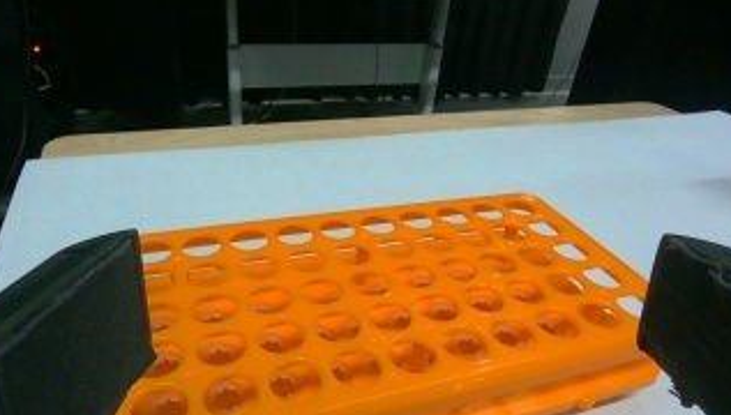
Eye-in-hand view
### What's the camera's distance to the spot at (187,144) in centimeters? Just the number.
49

### Check whether the distance from the camera to the spot at (508,95) is below 520cm.
Yes.

### Tell me the distance between the camera and the orange rack located at (353,323). Answer in centimeters. Just the number.
20

### Between the orange rack located at (353,323) and the spot at (238,49), how far is it in centimeters? Just the number.
162

### How far into the scene is the spot at (270,104), counting from the camera in centimeters? Just the number.
224

### I want to know how far the spot at (238,49) is from the camera. Answer in centimeters. Just the number.
166

